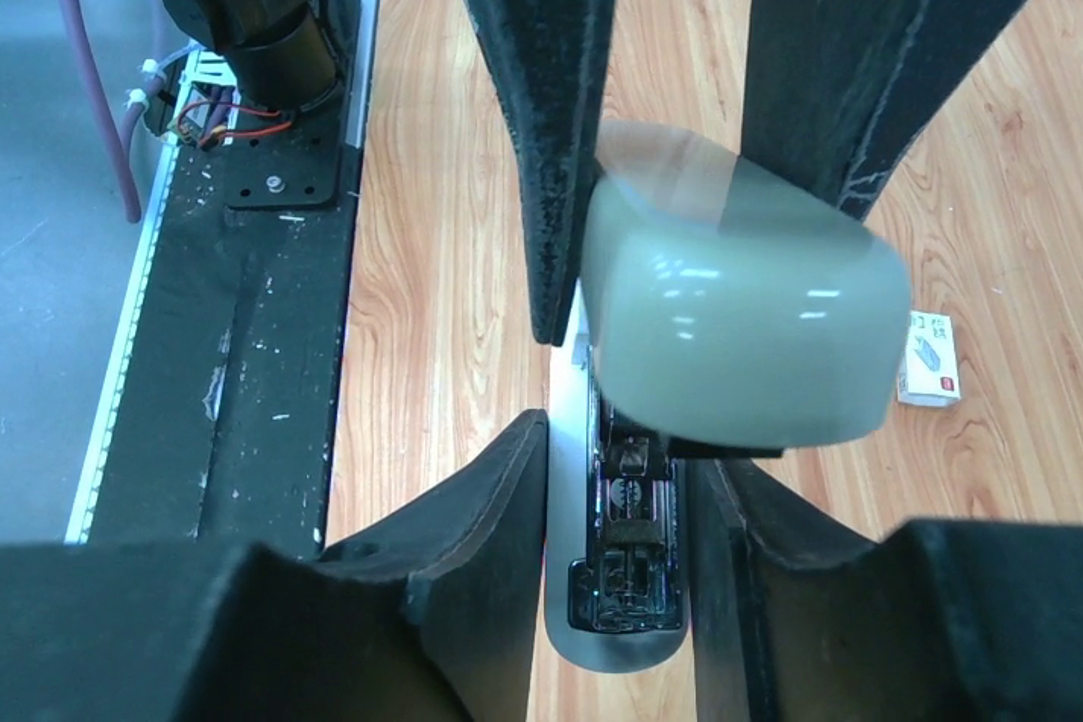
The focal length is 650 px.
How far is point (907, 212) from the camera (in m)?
0.438
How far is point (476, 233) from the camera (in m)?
0.420
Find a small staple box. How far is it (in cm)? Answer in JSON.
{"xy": [930, 365], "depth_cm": 37.5}
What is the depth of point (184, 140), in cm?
43.4
